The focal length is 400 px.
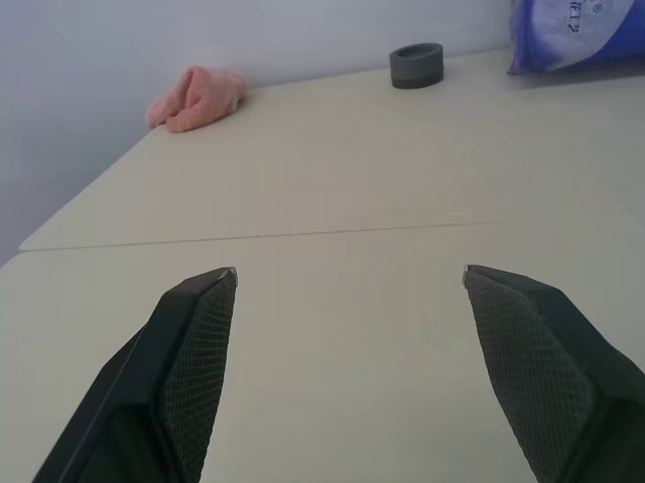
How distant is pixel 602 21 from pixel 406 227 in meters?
0.289

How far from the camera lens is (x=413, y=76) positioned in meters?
0.483

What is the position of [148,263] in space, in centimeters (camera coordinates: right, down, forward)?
(-13.2, 1.4, 30.4)

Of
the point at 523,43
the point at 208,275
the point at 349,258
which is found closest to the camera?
the point at 208,275

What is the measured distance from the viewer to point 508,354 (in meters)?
0.080

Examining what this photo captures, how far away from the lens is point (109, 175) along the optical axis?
48.7 centimetres

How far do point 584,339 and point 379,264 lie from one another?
18.1cm

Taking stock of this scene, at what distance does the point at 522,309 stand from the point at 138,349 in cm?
6.8

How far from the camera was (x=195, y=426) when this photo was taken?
0.229ft

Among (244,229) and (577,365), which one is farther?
(244,229)

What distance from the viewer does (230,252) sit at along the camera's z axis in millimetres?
292

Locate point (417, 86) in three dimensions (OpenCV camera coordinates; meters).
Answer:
(0.117, -0.196, 0.490)

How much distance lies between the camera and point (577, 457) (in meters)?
0.061

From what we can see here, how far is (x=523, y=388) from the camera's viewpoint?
0.074 m

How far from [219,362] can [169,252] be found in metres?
0.247

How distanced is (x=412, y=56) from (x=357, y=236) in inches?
13.81

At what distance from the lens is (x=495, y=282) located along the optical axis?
8.6cm

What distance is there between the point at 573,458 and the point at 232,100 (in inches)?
22.20

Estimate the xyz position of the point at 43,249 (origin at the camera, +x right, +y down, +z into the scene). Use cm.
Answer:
(-25.9, 0.4, 36.8)

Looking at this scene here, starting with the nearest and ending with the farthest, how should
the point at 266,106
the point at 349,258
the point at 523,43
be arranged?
the point at 349,258 < the point at 523,43 < the point at 266,106

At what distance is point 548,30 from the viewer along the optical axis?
0.373 m

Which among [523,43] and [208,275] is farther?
[523,43]

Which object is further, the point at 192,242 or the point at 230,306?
the point at 192,242
